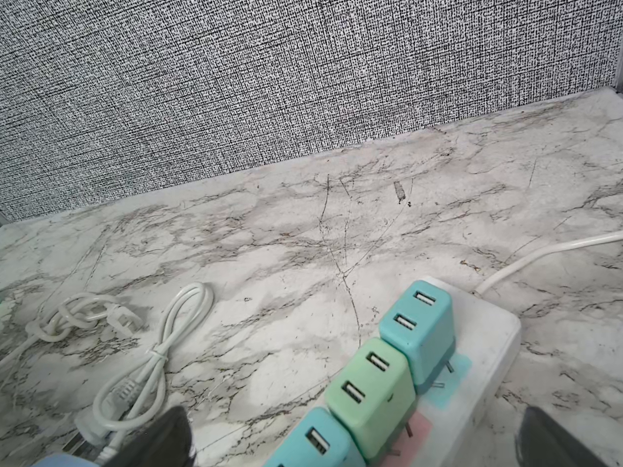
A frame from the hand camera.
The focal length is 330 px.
Q: Depth estimate for the surface at <398, 388>, please.
A: It's about 6.2 inches away.
Q: Which of the two, the surface at <302, 44> or the surface at <189, 201>, is further from the camera?
A: The surface at <189, 201> is further away.
Q: Please report the distance between the lens and the surface at <252, 239>.
A: Somewhere near 17.3 inches.
Q: How far does the surface at <404, 375> lie from the point of view of this shot?
A: 6.2 inches.
Q: If I'm looking through this camera, how far away is the surface at <377, 433>?
A: Its depth is about 6.1 inches.
